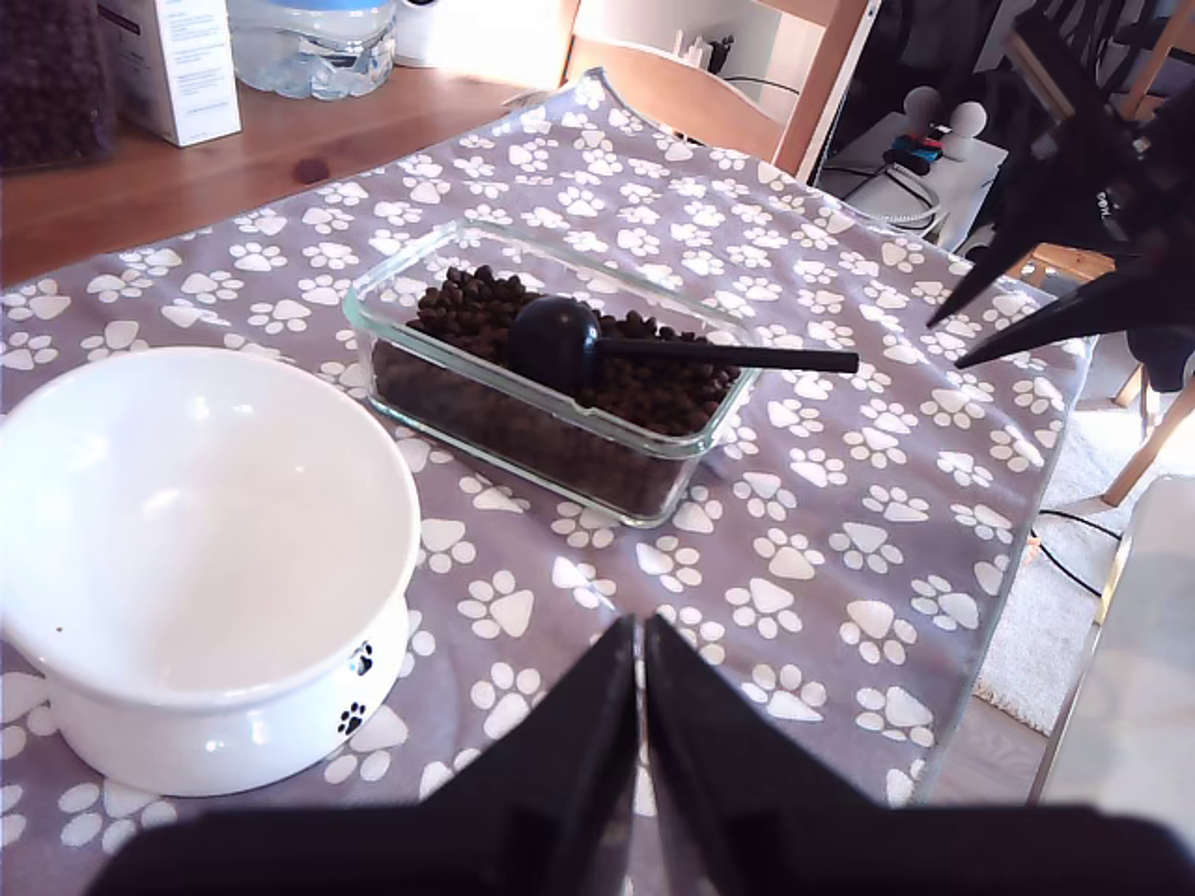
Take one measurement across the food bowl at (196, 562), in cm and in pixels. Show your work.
Actual size ≈ 15.1 cm
Edges: (210, 348), (210, 796)
Size in pixels = 796 − 348 = 448 px
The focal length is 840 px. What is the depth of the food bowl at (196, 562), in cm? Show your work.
Depth = focal length × actual size ÷ size in pixels = 840 × 15.1 ÷ 448 = 28.3 cm
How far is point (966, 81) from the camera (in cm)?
206.4
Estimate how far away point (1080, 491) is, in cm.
164.0
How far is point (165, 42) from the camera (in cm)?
55.2
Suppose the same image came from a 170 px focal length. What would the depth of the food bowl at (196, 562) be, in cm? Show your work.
Depth = focal length × actual size ÷ size in pixels = 170 × 15.1 ÷ 448 = 5.7 cm
